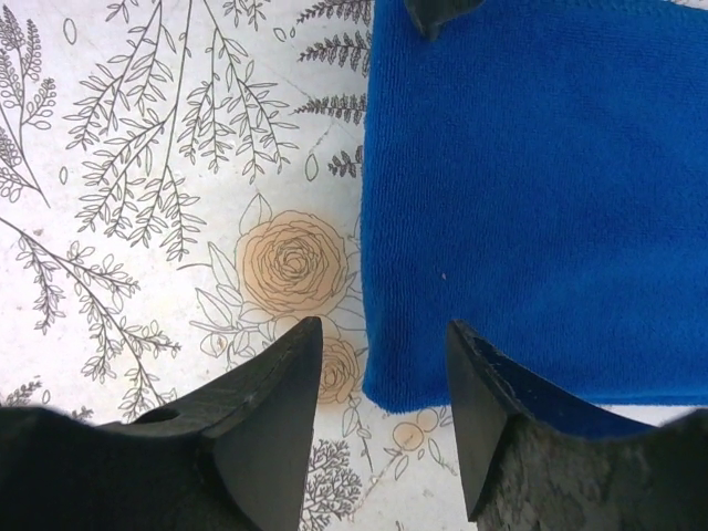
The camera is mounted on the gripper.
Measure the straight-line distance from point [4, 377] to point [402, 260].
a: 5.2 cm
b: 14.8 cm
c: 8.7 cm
b
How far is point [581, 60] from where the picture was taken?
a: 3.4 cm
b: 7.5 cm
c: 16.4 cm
c
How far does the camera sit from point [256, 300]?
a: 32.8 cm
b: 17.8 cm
b
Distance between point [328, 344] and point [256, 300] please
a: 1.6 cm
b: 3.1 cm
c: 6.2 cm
b
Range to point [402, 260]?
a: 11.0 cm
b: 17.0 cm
b
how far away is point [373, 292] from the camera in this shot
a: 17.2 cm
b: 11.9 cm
a
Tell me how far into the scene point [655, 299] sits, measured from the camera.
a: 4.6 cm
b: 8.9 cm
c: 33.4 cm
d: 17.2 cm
d
